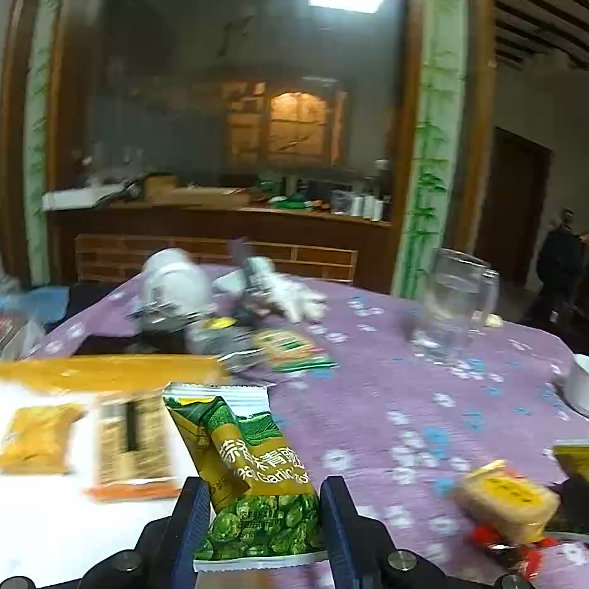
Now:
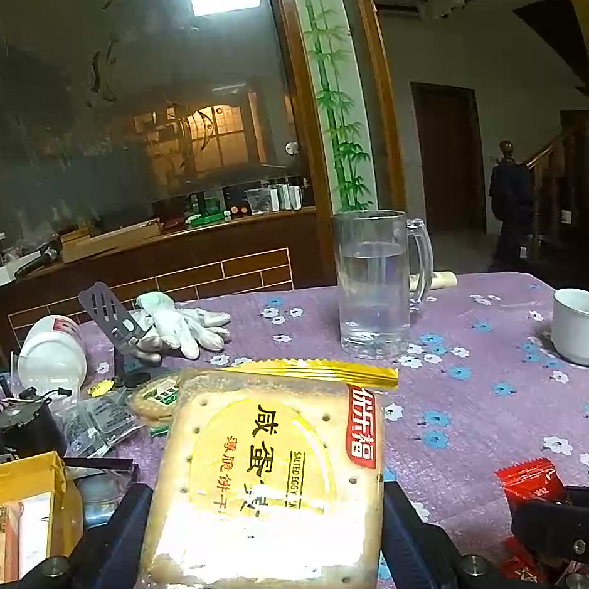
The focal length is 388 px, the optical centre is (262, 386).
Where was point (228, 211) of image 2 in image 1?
[308, 203]
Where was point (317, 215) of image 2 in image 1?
[389, 231]
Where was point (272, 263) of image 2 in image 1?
[338, 260]
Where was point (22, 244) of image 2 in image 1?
[106, 174]
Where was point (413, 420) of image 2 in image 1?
[460, 411]
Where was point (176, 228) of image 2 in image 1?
[260, 203]
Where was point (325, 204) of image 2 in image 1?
[399, 223]
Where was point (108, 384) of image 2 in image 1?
[228, 321]
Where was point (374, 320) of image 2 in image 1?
[442, 336]
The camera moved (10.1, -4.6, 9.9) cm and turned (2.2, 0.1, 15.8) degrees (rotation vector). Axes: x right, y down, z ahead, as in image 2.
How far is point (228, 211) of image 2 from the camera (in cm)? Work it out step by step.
In image 1: (308, 203)
Lens distortion: too large to triangulate
Depth by eye: about 113.6 cm
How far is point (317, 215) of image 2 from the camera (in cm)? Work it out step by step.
In image 1: (389, 231)
Lens distortion: too large to triangulate
Depth by eye: about 105.4 cm
